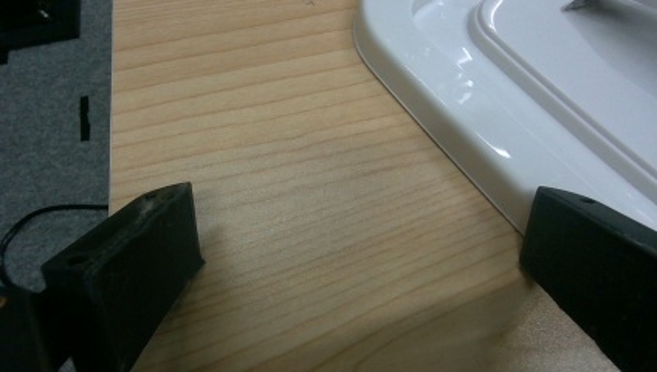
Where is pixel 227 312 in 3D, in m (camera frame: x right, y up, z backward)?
(-0.028, -0.035, -0.093)

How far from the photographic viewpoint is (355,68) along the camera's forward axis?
0.422 feet

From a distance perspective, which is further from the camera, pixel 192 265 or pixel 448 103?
pixel 448 103

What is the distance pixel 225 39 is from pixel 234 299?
3.96 inches

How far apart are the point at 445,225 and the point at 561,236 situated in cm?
3.4

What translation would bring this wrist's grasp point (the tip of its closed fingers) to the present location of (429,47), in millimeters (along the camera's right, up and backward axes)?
(26, 56, -3)

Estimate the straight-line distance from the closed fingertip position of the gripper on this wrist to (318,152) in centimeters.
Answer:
2.3

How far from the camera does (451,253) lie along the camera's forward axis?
10.0 cm

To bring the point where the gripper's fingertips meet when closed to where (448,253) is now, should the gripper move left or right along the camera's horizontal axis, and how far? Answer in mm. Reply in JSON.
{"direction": "right", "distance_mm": 26}

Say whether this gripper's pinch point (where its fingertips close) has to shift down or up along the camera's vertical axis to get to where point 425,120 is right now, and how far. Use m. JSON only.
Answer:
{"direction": "up", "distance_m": 0.030}

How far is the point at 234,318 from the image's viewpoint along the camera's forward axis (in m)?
0.093

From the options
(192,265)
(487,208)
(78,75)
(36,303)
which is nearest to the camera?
(36,303)

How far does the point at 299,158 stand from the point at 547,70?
0.096 m

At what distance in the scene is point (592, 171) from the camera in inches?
4.27

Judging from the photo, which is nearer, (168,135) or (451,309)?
(451,309)

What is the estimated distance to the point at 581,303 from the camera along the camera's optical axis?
0.069 m

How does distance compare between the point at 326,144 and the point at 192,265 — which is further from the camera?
the point at 326,144

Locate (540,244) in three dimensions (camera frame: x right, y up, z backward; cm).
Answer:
(5.1, -1.4, -8.0)

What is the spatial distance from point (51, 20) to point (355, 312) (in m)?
1.207

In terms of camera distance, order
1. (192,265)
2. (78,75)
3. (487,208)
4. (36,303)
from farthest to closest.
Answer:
(78,75) > (487,208) > (192,265) > (36,303)

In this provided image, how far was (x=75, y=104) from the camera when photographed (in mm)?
842

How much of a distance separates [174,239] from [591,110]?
0.138 metres

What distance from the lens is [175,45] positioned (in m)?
0.133

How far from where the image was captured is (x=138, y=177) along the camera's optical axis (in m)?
0.110

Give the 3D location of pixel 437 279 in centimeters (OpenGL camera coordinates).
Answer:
(3.1, -2.7, -9.7)

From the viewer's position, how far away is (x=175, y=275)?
7.7 centimetres

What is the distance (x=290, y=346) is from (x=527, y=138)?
0.092 metres
